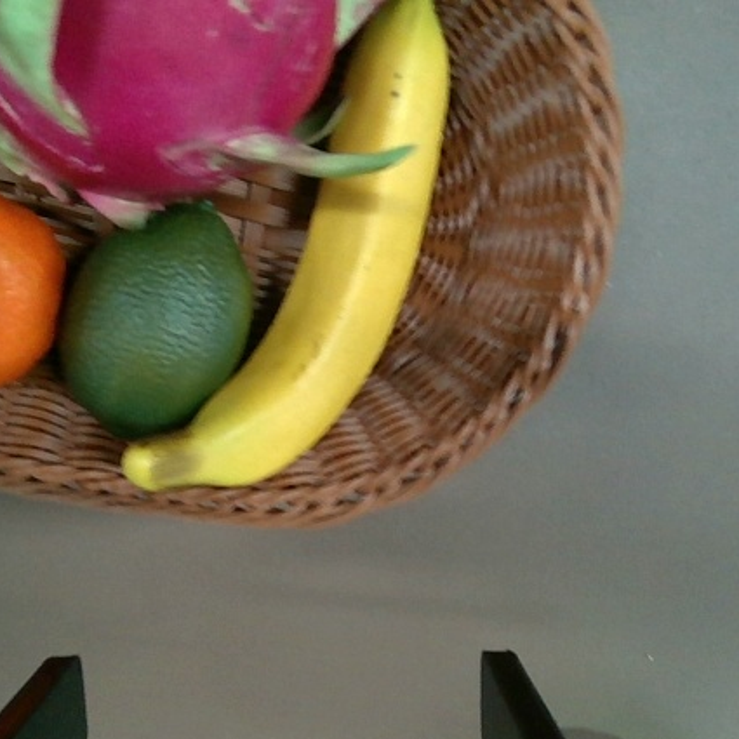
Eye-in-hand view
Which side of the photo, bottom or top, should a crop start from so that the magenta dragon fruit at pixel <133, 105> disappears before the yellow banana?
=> Top.
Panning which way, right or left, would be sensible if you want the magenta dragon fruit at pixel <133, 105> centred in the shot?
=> Left.
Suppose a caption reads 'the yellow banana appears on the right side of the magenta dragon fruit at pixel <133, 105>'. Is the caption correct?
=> Yes.
